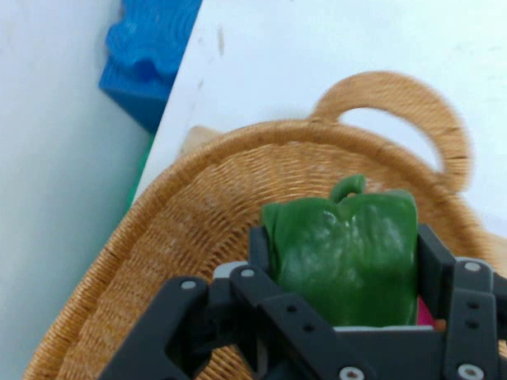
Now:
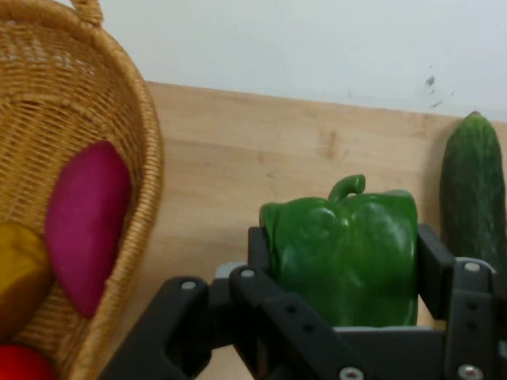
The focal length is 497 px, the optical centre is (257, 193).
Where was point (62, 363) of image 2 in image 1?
out of view
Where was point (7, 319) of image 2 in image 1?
out of view
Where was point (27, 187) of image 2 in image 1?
hidden
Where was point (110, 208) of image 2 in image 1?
hidden
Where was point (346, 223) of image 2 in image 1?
moved
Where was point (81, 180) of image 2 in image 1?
hidden
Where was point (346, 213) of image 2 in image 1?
moved
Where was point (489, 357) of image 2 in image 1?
on the gripper
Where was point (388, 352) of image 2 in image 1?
on the gripper
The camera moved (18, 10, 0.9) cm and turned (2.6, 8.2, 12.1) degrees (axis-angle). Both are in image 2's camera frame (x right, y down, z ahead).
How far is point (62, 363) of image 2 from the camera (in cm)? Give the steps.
Same point in image 1: out of view, so can't triangulate
Depth by eye ≈ 32.4 cm
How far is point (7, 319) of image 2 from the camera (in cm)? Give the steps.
Same point in image 1: out of view, so can't triangulate
Depth by eye ≈ 31.1 cm
